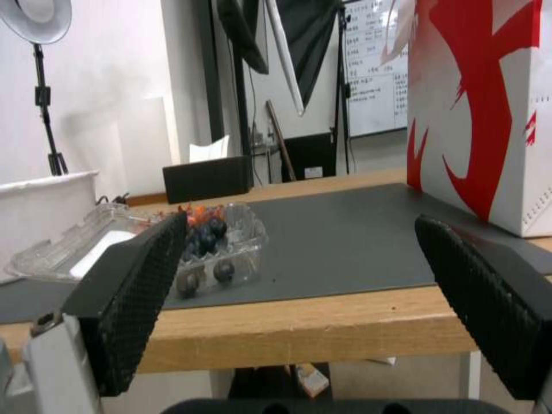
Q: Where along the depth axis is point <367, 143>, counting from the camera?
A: 104.9 inches.
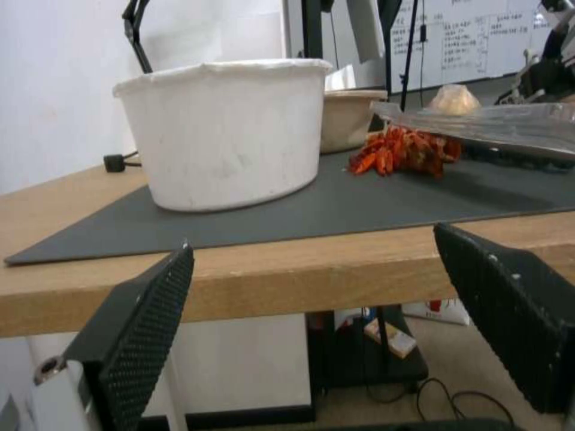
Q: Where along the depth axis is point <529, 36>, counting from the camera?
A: 89.6 inches.
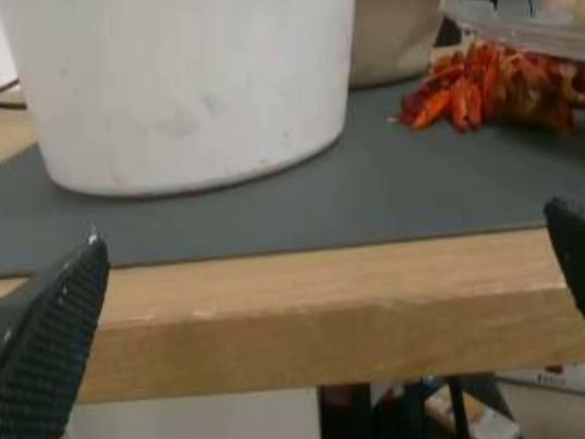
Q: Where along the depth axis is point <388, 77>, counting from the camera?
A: 18.5 inches.
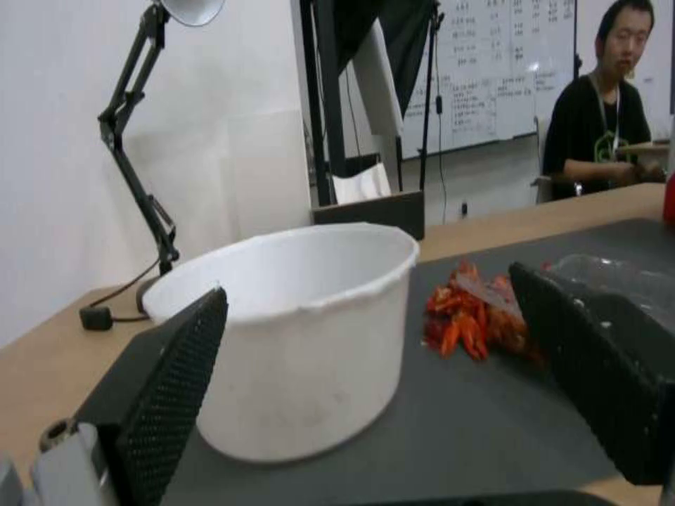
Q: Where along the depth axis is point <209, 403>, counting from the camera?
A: 9.6 inches.
